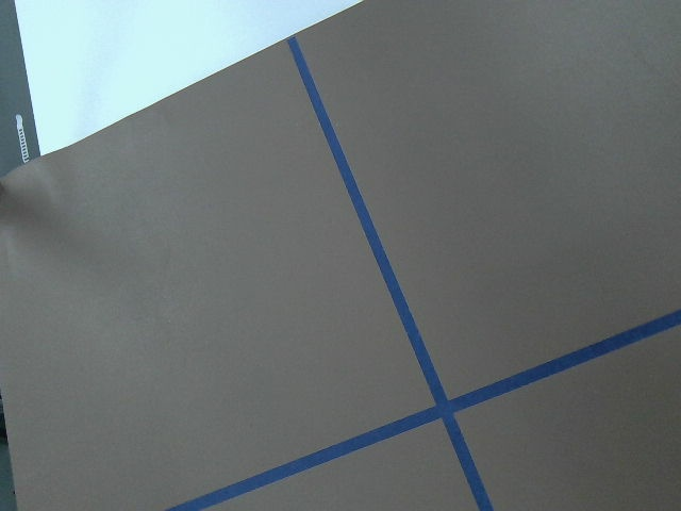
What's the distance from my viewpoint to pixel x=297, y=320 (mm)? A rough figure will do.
444 mm
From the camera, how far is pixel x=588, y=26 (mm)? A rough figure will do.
455 mm
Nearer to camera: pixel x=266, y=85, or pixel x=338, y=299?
pixel x=338, y=299
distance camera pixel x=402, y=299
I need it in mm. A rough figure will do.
428 mm
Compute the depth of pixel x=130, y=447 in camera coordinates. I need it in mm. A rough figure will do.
449 mm
